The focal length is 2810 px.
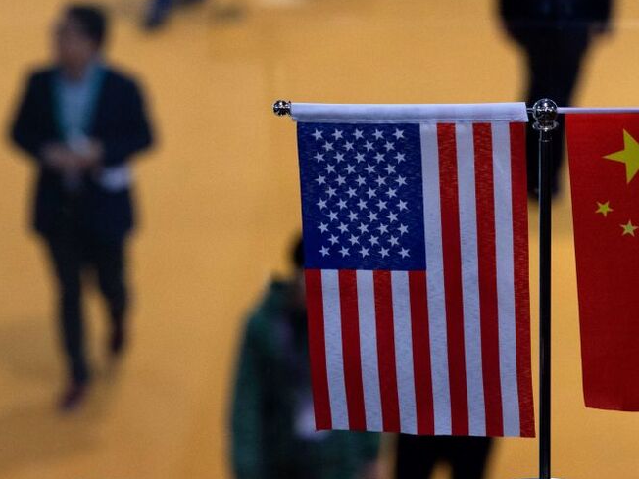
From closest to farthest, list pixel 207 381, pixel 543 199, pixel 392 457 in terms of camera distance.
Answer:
pixel 543 199 → pixel 392 457 → pixel 207 381

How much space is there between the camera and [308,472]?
8.80 metres

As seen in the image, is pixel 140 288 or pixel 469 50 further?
pixel 469 50

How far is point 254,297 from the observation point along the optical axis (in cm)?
1153

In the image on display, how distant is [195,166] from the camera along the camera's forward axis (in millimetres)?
13638

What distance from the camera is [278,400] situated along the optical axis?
870 cm

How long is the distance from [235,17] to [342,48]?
1.28 metres

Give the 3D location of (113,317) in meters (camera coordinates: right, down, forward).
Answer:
(-0.83, 0.31, 11.28)

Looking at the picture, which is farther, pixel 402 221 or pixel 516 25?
pixel 516 25

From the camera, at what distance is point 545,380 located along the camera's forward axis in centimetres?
500

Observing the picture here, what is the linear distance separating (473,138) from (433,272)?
32 centimetres

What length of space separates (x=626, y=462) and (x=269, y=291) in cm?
147

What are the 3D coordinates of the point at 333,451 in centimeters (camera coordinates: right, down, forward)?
(4, 65, 863)

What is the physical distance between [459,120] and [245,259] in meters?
7.17

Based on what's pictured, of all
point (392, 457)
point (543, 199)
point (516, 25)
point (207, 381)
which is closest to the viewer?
point (543, 199)

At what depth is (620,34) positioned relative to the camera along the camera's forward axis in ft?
48.1

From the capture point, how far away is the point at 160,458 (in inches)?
393

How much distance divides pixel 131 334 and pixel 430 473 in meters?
2.89

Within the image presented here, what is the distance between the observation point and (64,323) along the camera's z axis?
11.2 m

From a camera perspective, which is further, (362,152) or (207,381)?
(207,381)

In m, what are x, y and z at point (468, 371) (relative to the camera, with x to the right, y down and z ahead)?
(0.28, 0.25, 5.34)

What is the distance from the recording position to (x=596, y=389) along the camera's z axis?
208 inches

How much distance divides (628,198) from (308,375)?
12.1ft
